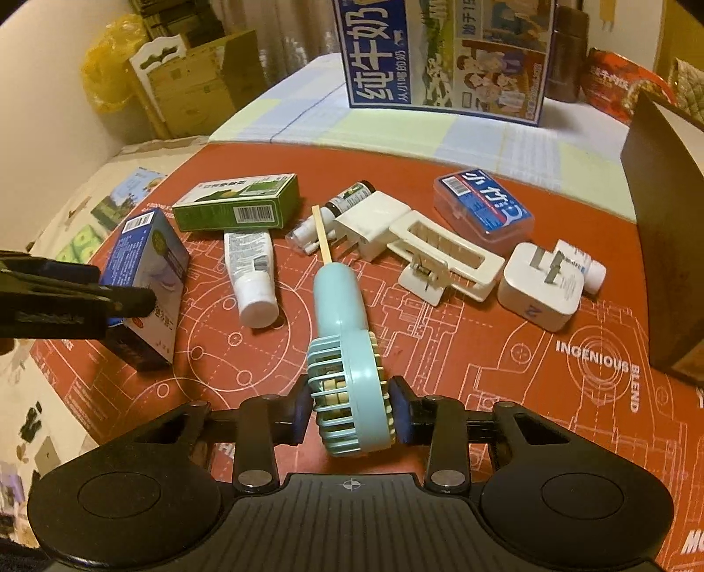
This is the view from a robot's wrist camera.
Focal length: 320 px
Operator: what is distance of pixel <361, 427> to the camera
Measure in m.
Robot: ~0.112 metres
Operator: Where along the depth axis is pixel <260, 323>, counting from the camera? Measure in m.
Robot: ~0.224 metres
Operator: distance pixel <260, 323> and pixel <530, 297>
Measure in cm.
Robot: ~18.3 centimetres
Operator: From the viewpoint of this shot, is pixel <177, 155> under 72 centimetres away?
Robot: no
